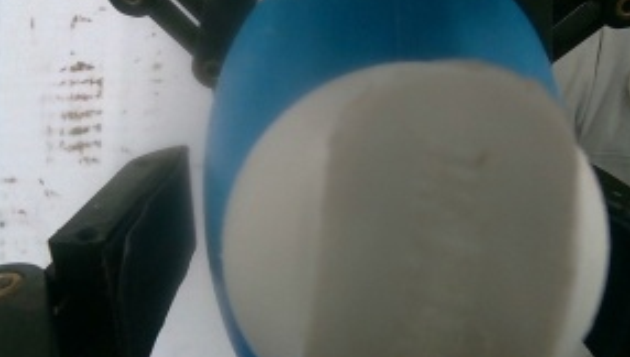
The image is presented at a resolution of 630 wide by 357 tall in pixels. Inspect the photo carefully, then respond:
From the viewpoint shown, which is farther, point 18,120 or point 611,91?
point 611,91

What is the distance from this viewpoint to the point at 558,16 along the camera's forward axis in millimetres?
100

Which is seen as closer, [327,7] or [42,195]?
[327,7]

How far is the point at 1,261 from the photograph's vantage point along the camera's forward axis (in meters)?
0.34

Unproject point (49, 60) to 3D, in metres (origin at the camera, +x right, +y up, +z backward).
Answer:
(-0.190, 0.084, -0.335)

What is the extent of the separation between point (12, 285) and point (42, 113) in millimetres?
316

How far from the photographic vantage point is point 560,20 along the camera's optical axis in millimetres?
101

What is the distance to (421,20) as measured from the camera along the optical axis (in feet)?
0.17

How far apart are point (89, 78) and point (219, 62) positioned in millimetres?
276

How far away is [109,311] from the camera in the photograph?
0.07 meters

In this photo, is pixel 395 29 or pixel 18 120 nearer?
pixel 395 29

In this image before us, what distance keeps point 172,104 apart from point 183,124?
0.02 metres

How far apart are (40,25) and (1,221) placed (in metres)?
0.14

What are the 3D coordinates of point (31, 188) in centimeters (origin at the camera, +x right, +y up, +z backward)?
(-20.2, -0.7, -33.7)

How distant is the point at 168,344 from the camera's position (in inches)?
13.35

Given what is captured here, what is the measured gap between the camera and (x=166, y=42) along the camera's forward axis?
1.095 feet

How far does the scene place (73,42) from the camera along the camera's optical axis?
13.18 inches
